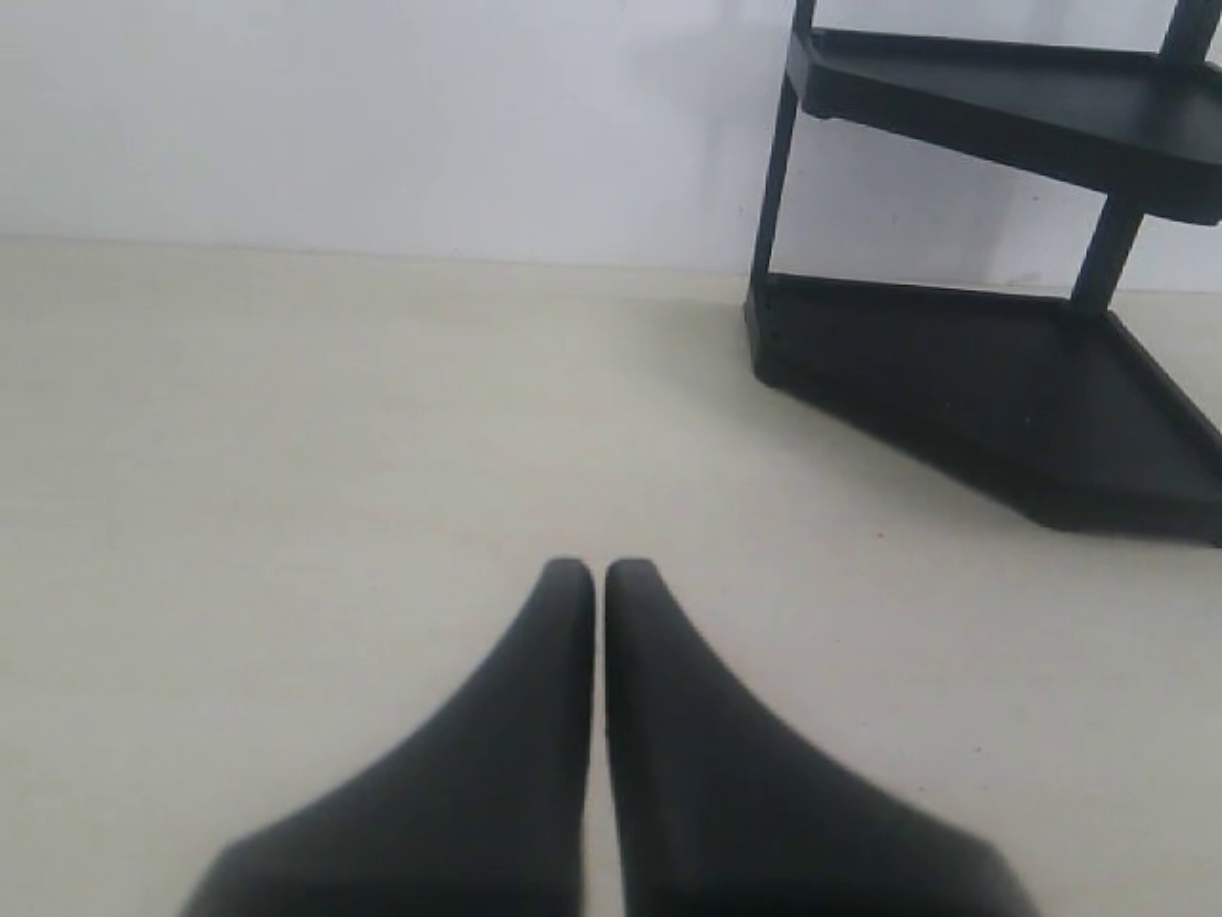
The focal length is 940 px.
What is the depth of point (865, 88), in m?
0.45
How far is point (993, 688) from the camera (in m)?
0.37
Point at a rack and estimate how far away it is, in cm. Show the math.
Pixel: (1028, 396)
Edges: (983, 42), (983, 488)
Span in the image = 488 - 42 = 446 px
Real span ≈ 25.3 cm
Depth = focal length * real span / span in the image = 940 * 25.3 / 446 = 53.3 cm
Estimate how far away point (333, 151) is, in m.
0.65
